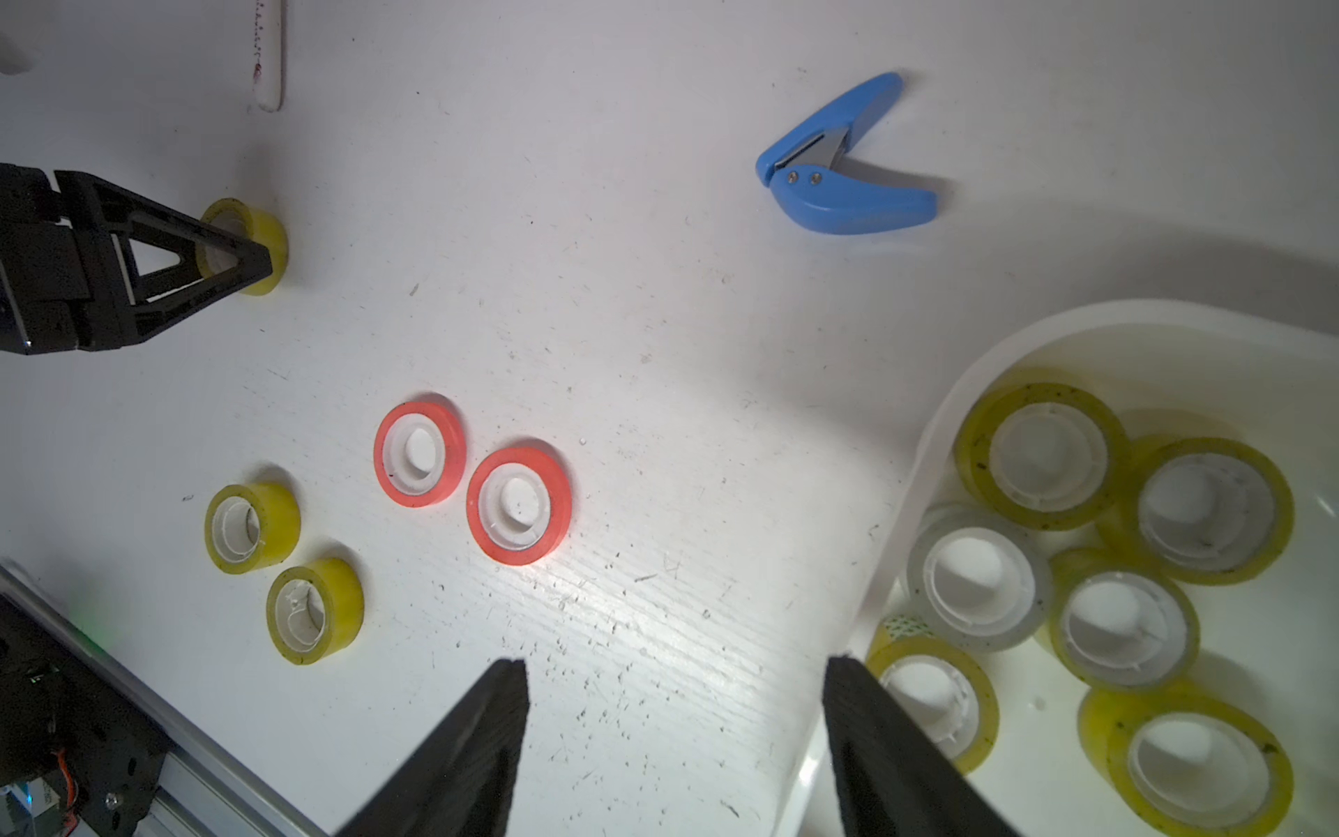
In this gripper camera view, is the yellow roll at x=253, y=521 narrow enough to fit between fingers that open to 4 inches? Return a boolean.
True
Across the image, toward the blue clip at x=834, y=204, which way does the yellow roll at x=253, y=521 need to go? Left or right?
right
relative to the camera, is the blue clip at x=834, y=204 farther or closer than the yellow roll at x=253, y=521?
closer
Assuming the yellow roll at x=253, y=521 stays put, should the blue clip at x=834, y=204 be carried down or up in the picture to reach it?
down
